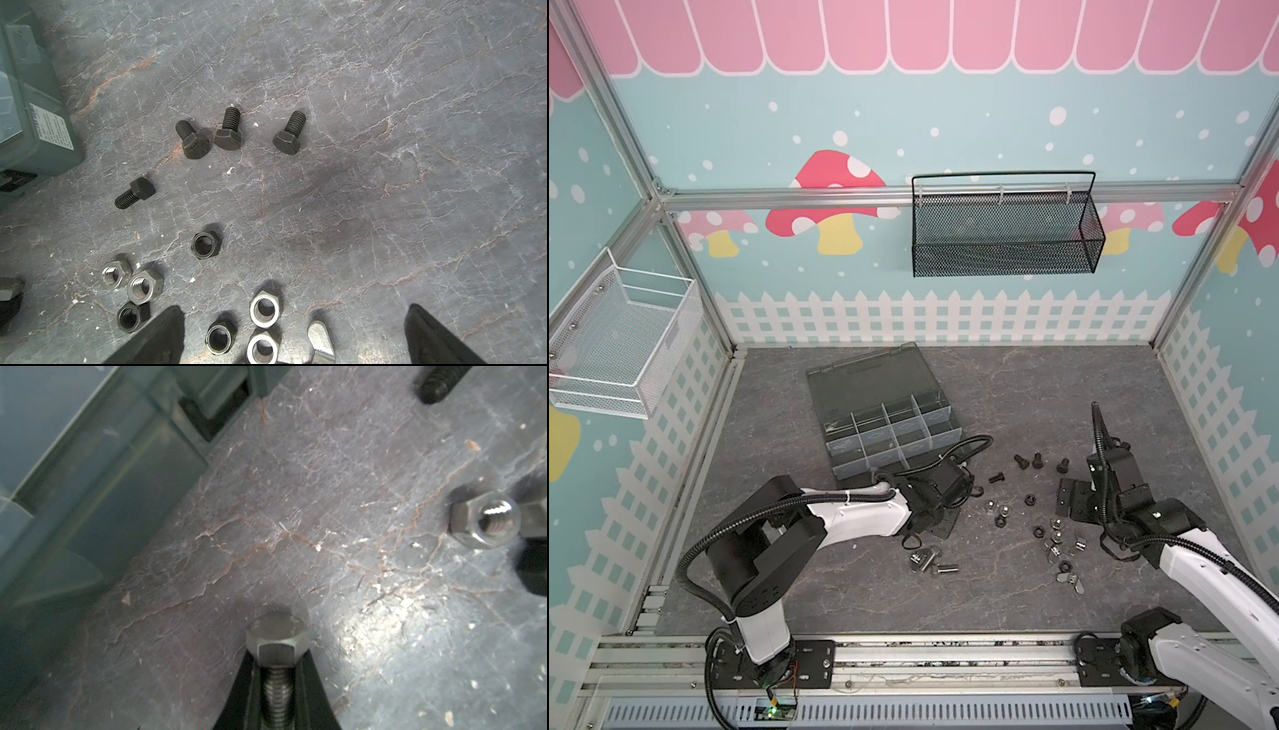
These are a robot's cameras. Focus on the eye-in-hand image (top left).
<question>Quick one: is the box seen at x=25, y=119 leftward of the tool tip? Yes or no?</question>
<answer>Yes</answer>
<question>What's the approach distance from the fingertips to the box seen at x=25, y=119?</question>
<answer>Close to 0.127 meters.</answer>
